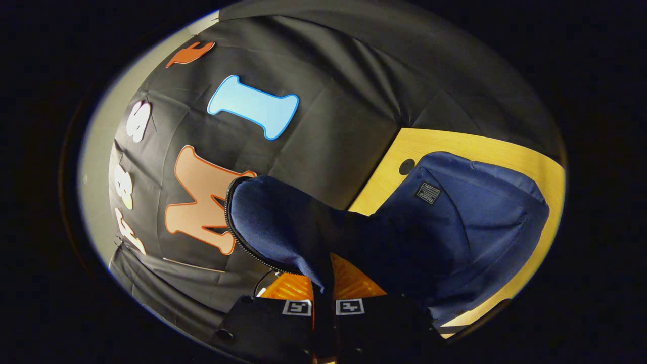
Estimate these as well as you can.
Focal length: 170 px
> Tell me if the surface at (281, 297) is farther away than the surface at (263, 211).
no
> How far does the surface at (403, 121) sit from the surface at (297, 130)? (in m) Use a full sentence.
As the crow flies, the surface at (297, 130) to the surface at (403, 121) is 0.483 meters.
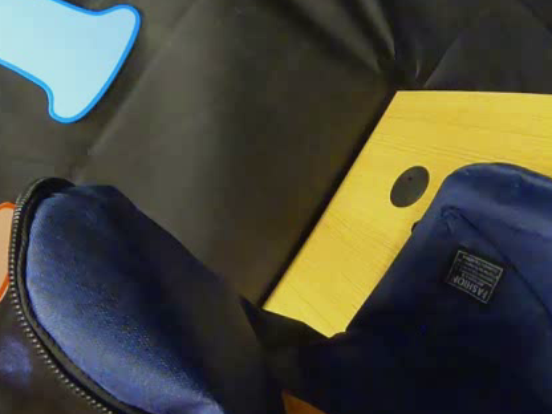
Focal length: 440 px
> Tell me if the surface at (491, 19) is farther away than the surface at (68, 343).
yes
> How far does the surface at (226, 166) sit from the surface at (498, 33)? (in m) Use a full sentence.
As the crow flies, the surface at (498, 33) to the surface at (226, 166) is 0.587 meters.
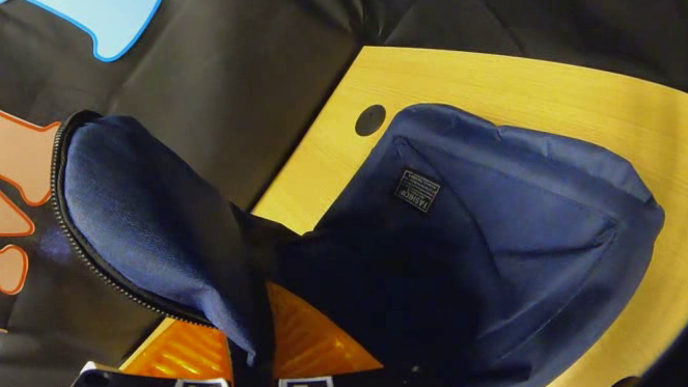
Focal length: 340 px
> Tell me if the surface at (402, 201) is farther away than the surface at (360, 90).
no
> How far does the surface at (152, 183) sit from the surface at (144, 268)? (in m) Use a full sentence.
As the crow flies, the surface at (144, 268) to the surface at (152, 183) is 0.034 meters.
